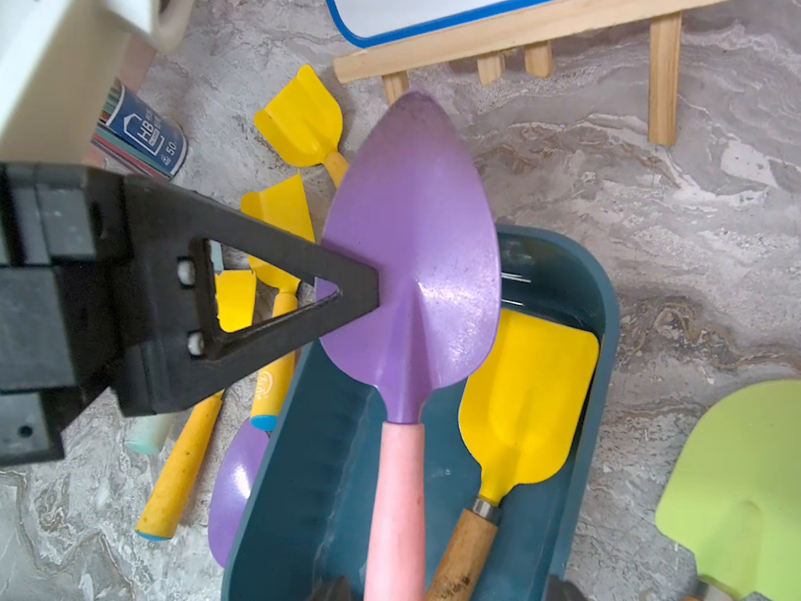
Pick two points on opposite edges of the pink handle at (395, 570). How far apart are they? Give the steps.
Real size ≈ 2.2 cm
Endpoints: (366, 569), (424, 571)
Size in pixels = √((424 - 366)² + (571 - 569)²) = 58 px
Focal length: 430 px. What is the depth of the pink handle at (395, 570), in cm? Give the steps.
Distance from the camera = focal length · real size / size in pixels = 430 · 2.2 / 58 = 16.3 cm
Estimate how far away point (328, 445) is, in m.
0.276
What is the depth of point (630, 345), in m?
0.249
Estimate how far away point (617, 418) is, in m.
0.241
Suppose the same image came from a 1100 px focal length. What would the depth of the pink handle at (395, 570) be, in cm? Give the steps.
Distance from the camera = focal length · real size / size in pixels = 1100 · 2.2 / 58 = 41.7 cm
